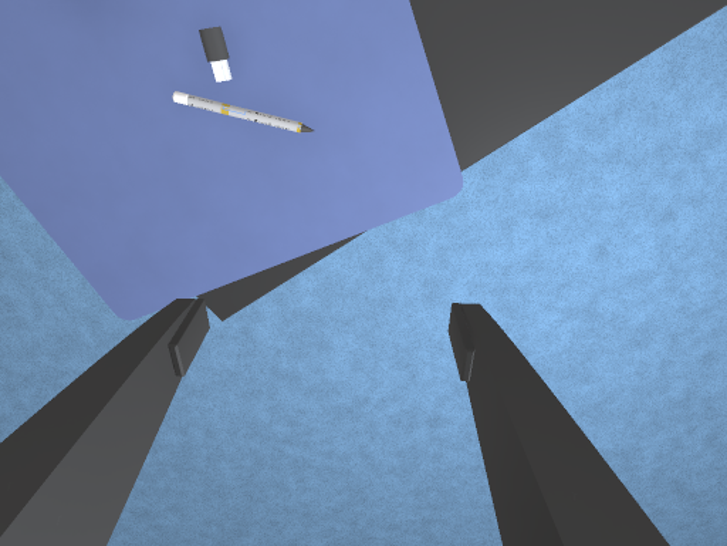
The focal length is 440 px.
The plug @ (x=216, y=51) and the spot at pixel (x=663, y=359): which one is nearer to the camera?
The plug @ (x=216, y=51)
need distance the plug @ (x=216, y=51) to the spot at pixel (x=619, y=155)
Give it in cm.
114.0 centimetres
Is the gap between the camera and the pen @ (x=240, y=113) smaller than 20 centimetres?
No
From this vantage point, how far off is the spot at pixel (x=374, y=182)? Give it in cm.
41.5 centimetres
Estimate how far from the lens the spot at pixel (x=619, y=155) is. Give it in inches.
45.7 inches
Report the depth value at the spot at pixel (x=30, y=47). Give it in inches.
14.0 inches
